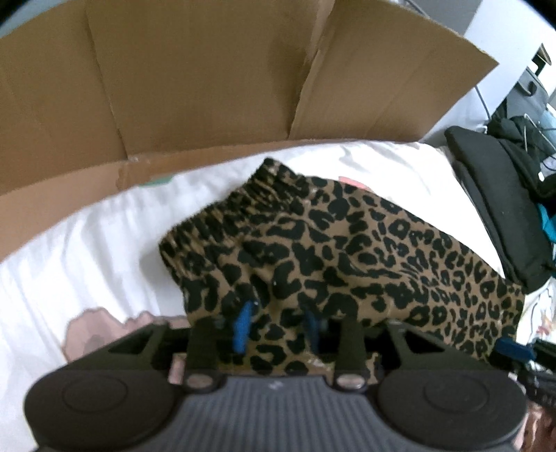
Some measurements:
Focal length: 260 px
What distance is point x=161, y=276 from the camera at? Round it. Use a full sentence.
Point x=161, y=276 has a depth from the camera of 18 centimetres.
distance camera point x=94, y=327
Round it. Use a full sentence.
From where the picture was taken, point x=94, y=327 is about 15 centimetres away.
From this vantage point, how far off is point x=198, y=152? Round it. Use a full sentence.
The distance from the camera to point x=198, y=152 is 28 centimetres.
Say the depth of point x=113, y=216. Round it. Use a full sentence.
The distance from the camera to point x=113, y=216 is 19 centimetres.
What is the depth value of point x=135, y=367? Round it. Use a full sentence.
The camera is separated from point x=135, y=367 by 6 centimetres.
Where along the depth axis is point x=106, y=419, counting from the camera? Round it. Use a full sentence.
Looking through the camera, point x=106, y=419 is about 4 centimetres away.
what is distance of point x=116, y=61 to the camera
Round it. Use a full sentence.
The photo places point x=116, y=61 at a depth of 14 centimetres.
Measure how far point x=161, y=276 and point x=94, y=327 are from each other. Round it. Use a full sentence.
The real-world distance between point x=161, y=276 and point x=94, y=327 is approximately 7 centimetres.
